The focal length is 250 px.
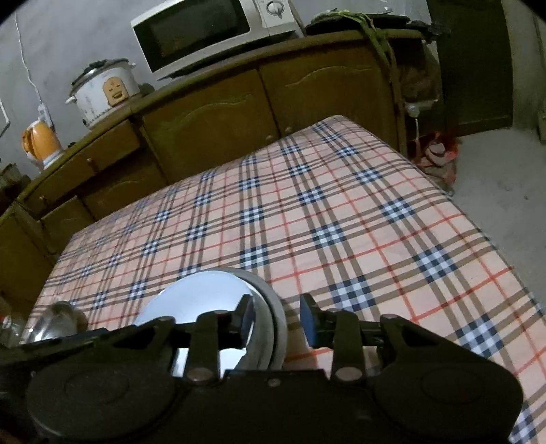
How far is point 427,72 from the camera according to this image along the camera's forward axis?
33.84 inches

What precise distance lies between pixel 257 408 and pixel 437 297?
23.5 cm

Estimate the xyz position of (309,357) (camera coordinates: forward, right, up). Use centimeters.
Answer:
(21.4, 3.2, -10.8)

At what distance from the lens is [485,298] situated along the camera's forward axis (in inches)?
7.25

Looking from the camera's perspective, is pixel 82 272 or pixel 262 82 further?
pixel 262 82

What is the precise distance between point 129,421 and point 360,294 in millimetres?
243

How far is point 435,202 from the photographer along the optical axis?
294mm

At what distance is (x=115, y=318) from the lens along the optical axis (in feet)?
1.058

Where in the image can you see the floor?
[495, 164]

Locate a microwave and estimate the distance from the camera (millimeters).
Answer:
(211, 30), 533 millimeters

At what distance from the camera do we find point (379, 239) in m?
0.290

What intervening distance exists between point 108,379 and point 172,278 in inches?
12.87

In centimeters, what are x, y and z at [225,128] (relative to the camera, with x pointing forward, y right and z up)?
(66.8, -14.0, 31.6)

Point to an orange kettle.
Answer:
(42,142)

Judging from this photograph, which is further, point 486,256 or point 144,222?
point 144,222

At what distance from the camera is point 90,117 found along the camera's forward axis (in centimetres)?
69.4

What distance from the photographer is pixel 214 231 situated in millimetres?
408

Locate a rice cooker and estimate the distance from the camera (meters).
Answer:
[103, 89], 0.646 meters

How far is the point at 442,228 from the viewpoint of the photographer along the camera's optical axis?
0.862ft

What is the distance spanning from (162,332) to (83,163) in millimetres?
880

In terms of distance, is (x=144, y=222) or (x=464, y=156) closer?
(x=144, y=222)
